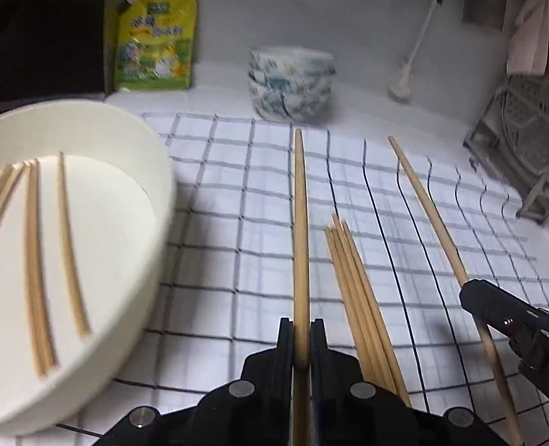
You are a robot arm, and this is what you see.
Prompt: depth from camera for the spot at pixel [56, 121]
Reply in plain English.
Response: Looks like 24.9 centimetres.

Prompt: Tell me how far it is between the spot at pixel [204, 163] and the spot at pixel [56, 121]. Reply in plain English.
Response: ~16.9 centimetres

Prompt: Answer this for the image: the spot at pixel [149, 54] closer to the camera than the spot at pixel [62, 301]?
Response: No

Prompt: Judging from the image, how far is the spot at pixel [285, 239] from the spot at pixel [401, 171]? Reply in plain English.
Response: About 20.6 centimetres, straight-line.

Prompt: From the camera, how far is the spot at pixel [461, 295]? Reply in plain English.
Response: Close to 15.8 centimetres.

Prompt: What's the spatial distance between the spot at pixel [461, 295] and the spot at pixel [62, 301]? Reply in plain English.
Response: About 24.9 centimetres apart.

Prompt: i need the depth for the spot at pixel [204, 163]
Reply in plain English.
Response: Roughly 33.4 centimetres.

